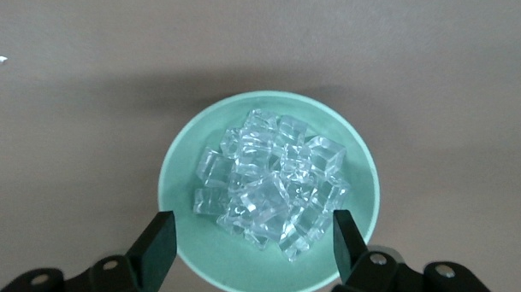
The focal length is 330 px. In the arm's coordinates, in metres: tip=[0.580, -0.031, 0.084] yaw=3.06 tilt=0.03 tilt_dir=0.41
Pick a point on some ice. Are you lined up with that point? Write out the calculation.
Ice: at (272, 186)
Where the gripper would land: (262, 170)
Error right in the picture ≈ 0.007 m
Error up in the picture ≈ -0.012 m
Picture right, in the arm's axes = (cos(yaw), sin(yaw)) = (cos(3.06), sin(3.06)) = (-0.997, 0.082)
Picture up, in the arm's axes = (-sin(yaw), cos(yaw)) = (-0.082, -0.997)
Move = error right × picture right + error up × picture up = 0.007 × (-0.997, 0.082) + (-0.012) × (-0.082, -0.997) = (-0.006, 0.013) m
Goal = tip + move = (0.580, -0.031) + (-0.006, 0.013) = (0.574, -0.018) m
Distance to move = √((-0.006)² + 0.013²) = 0.014 m
Lined up (within 0.02 m)? 0.014 < 0.02, so yes
